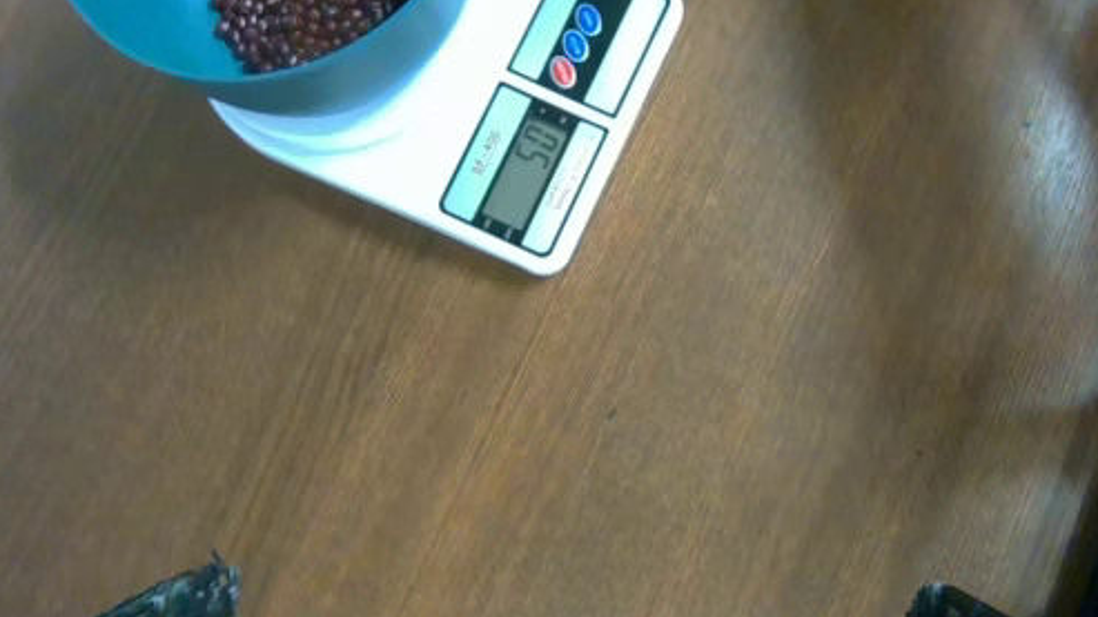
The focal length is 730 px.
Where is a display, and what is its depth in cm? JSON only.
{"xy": [528, 168], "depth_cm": 33.1}
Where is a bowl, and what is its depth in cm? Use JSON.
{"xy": [139, 1], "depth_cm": 29.6}
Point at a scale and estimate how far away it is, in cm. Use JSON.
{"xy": [484, 152], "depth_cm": 33.1}
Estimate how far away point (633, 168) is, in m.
0.346
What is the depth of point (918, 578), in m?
0.307
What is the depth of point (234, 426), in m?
0.340
